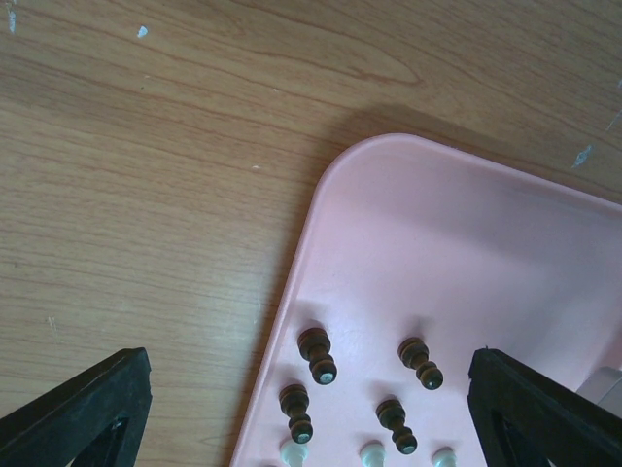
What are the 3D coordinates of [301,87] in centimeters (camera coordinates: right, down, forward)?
(-0.2, -5.9, 15.1)

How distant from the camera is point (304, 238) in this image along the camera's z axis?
0.160 m

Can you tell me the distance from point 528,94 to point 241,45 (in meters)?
0.129

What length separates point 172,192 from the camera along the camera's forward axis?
0.155m

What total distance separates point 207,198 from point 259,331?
0.231ft

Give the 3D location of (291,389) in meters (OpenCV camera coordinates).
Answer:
(-0.008, 0.080, 0.196)

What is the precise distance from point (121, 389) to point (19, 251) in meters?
0.105

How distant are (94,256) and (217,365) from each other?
0.077m

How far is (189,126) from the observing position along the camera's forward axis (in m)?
0.148

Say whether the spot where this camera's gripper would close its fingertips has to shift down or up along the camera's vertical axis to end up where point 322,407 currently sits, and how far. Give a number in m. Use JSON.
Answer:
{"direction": "down", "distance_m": 0.060}

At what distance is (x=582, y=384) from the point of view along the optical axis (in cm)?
24.5

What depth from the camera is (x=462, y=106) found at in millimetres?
167

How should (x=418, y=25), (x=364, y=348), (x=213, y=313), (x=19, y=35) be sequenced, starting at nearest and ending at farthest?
(x=19, y=35)
(x=418, y=25)
(x=213, y=313)
(x=364, y=348)

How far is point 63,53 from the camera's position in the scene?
0.430ft

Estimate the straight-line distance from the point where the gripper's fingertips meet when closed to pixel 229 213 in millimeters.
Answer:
87

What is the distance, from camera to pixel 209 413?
19.7 cm

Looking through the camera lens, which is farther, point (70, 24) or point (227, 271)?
point (227, 271)

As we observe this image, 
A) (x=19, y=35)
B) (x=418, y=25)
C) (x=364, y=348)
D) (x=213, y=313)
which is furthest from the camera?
(x=364, y=348)

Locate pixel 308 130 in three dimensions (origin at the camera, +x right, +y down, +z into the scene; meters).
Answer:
(0.000, -0.043, 0.158)

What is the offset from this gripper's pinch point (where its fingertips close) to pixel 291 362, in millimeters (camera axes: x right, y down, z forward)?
(-9, 30, 97)

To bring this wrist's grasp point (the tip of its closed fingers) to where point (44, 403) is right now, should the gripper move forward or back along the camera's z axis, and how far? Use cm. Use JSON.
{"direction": "back", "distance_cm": 3.1}

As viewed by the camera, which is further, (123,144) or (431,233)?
(431,233)

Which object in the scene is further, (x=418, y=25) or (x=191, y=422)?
(x=191, y=422)

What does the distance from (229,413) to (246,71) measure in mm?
167

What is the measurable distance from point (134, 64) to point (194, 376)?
14.1 cm

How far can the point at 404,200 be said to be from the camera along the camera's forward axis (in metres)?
0.175

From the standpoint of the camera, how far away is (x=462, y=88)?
164 millimetres
